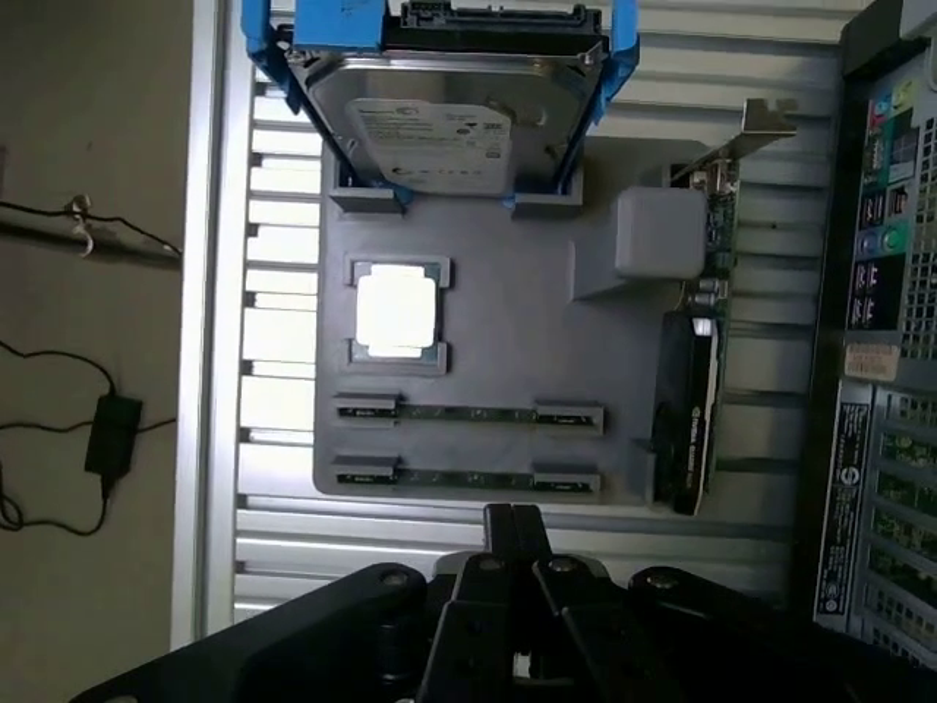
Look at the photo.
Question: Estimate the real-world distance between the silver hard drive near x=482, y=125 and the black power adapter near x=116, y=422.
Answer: roughly 1241 mm

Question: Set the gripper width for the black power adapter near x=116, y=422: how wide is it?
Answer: roughly 94 mm

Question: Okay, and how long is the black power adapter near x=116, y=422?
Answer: roughly 213 mm

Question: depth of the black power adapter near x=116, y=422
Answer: roughly 1190 mm

